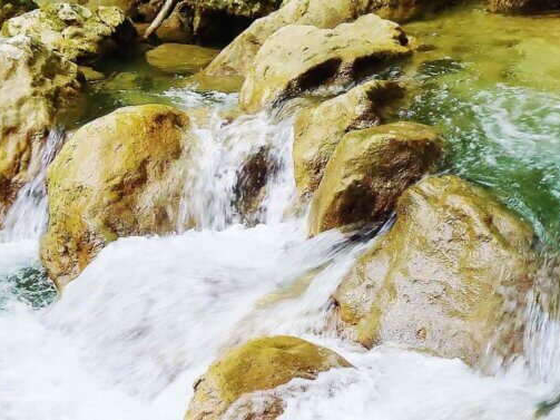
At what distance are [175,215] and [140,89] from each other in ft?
10.3

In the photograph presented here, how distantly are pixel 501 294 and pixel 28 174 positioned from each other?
429 cm

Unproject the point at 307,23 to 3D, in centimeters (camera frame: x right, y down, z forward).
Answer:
(33, -223, 904)

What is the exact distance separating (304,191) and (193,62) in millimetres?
4833

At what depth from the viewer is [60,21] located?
382 inches

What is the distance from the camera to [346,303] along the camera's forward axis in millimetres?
4280

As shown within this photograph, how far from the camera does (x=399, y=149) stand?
497cm

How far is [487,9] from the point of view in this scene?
29.8ft

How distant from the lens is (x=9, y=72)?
269 inches

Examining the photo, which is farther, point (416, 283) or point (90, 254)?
point (90, 254)

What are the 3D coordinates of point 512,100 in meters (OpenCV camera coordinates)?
(1.94, -0.91, 6.27)

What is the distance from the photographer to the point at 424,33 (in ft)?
28.0

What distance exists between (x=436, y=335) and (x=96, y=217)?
2.83m

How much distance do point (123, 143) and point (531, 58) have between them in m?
4.02

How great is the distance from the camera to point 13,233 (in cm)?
639

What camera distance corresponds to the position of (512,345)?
3771mm

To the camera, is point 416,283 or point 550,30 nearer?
point 416,283

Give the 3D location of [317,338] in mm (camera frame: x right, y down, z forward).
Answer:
(213, 719, 4230)

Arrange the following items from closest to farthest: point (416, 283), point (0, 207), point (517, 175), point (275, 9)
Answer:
point (416, 283)
point (517, 175)
point (0, 207)
point (275, 9)

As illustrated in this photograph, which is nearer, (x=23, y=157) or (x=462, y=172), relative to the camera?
(x=462, y=172)

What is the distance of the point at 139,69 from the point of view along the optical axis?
31.1 ft

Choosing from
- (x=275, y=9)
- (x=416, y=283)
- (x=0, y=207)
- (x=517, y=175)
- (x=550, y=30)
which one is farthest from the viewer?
(x=275, y=9)

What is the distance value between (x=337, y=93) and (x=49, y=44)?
434 cm
